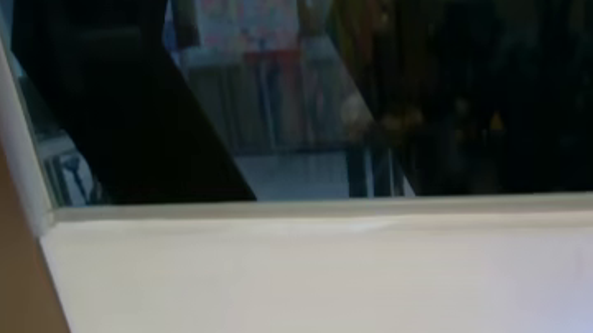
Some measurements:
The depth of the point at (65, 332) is 80 centimeters.
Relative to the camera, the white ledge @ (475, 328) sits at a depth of 64 centimeters.
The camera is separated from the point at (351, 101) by 65 centimeters.
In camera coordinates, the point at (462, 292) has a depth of 63 centimeters.
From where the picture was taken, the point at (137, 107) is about 73 centimeters away.
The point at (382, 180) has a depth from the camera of 66 centimeters.
